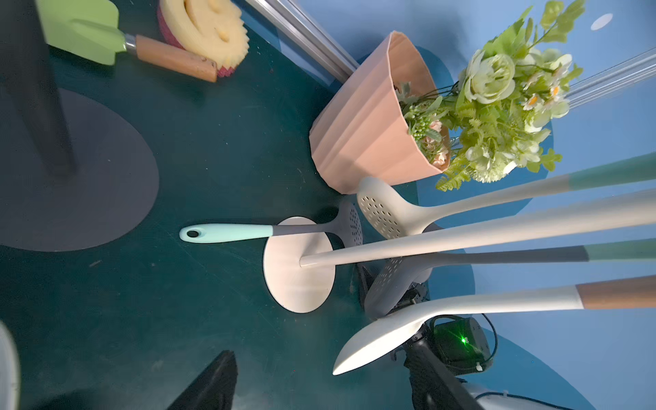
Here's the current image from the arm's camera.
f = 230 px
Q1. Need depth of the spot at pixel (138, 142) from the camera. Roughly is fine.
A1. 24 cm

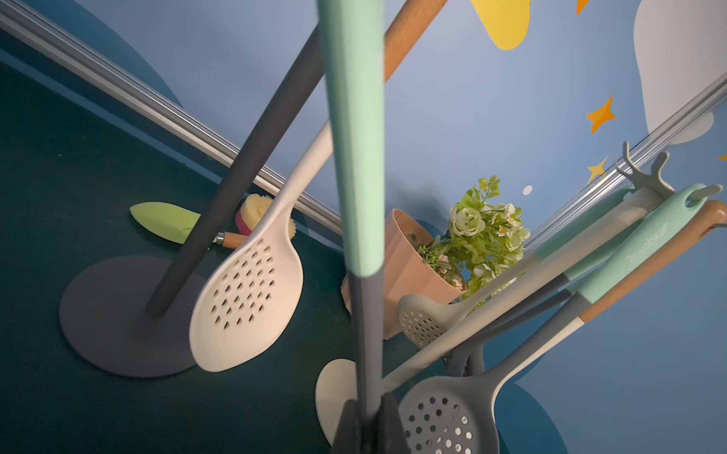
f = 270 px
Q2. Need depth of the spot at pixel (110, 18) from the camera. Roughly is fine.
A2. 38 cm

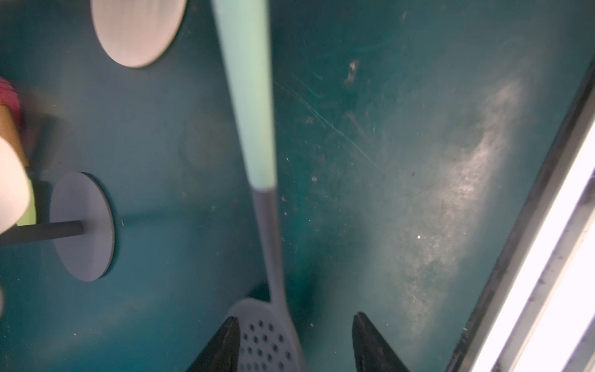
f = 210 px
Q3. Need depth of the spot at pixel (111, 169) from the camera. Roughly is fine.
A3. 25 cm

